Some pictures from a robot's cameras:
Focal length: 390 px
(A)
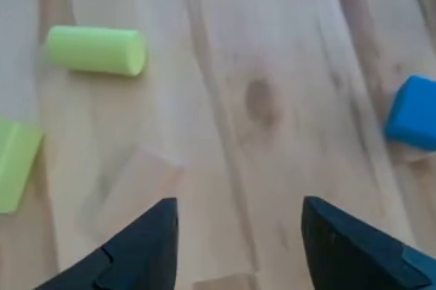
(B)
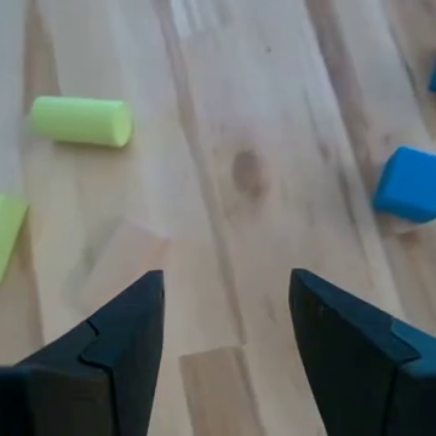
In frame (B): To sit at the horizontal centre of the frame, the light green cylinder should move right.
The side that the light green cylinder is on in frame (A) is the left.
